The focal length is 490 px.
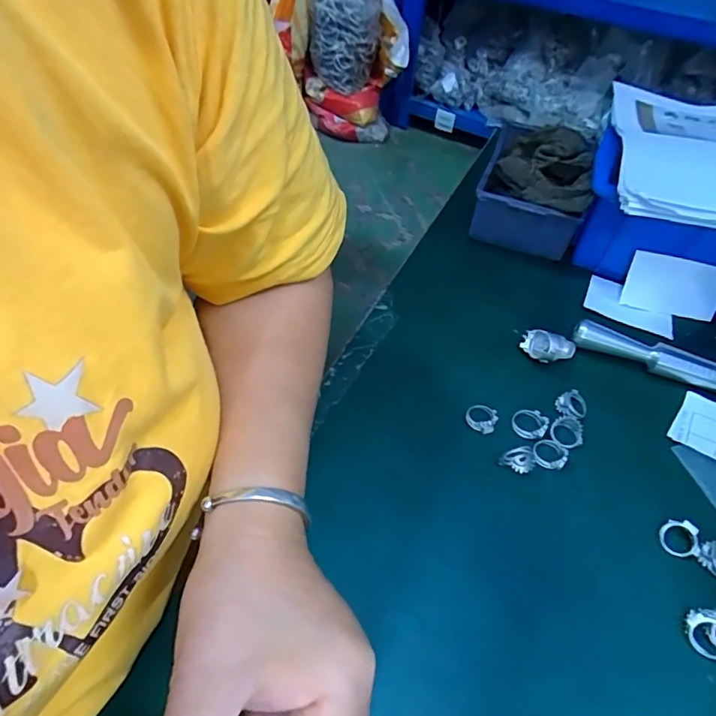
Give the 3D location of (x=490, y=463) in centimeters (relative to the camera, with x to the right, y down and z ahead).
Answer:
(8.9, 7.1, 33.0)

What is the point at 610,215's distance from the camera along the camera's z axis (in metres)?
0.393

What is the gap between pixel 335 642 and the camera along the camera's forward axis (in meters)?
0.169

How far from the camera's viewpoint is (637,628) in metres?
0.274

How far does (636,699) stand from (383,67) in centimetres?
228.3

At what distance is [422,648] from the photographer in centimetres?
26.2

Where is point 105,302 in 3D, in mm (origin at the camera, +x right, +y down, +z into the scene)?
(-77, -17, 149)

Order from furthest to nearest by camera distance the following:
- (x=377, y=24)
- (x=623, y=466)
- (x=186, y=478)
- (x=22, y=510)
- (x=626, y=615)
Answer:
(x=377, y=24)
(x=623, y=466)
(x=626, y=615)
(x=186, y=478)
(x=22, y=510)

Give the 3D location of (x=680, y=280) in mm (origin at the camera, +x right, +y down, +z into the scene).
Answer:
(266, -64, 406)

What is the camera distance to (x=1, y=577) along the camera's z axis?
163 millimetres

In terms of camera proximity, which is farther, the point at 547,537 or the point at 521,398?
the point at 521,398

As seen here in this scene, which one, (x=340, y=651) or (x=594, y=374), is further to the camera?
(x=594, y=374)

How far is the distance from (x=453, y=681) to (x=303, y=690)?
0.421 ft

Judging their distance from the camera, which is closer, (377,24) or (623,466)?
(623,466)

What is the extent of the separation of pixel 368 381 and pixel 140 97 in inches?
9.78

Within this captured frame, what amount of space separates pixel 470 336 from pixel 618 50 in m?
1.704

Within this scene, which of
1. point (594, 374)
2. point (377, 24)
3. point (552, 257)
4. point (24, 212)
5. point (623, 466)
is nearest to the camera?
point (24, 212)

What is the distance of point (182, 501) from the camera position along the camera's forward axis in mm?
210

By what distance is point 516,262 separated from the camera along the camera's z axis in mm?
457

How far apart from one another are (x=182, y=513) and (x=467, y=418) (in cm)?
20.3

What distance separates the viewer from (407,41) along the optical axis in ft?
6.850

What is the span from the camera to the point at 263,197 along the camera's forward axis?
20.3 centimetres

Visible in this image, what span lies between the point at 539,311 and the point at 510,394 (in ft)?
0.319
